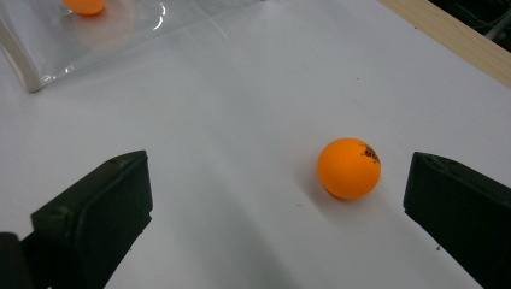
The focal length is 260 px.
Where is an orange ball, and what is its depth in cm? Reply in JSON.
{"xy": [351, 166], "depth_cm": 15.5}
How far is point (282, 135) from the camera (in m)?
0.20
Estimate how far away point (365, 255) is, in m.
0.16
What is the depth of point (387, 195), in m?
0.18
